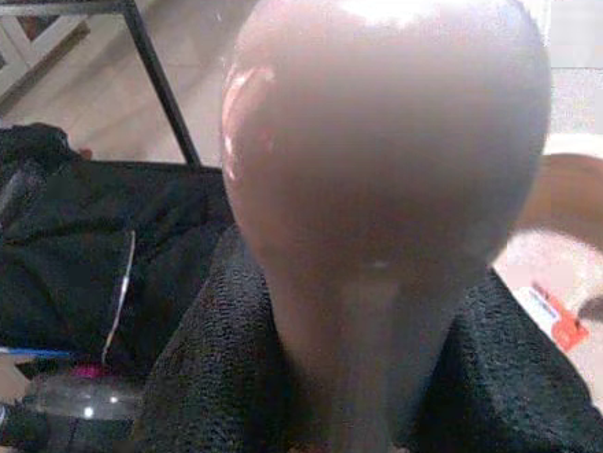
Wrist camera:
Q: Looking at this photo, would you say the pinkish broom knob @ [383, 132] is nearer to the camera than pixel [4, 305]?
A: yes
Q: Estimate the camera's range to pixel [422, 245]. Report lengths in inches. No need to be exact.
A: ~3 in
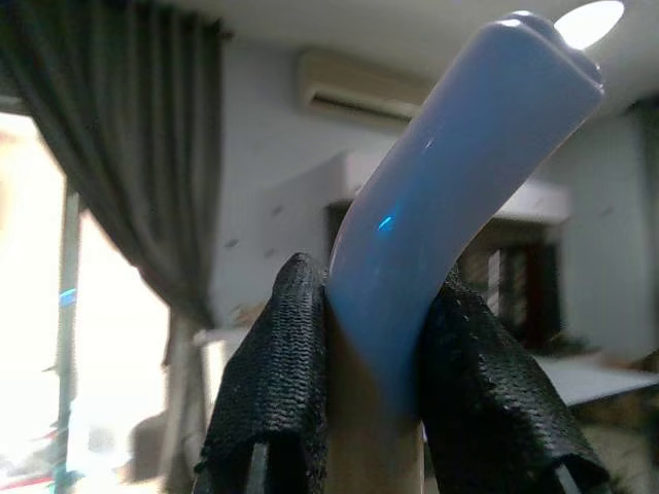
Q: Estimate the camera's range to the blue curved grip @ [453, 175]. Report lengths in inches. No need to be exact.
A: ~3 in
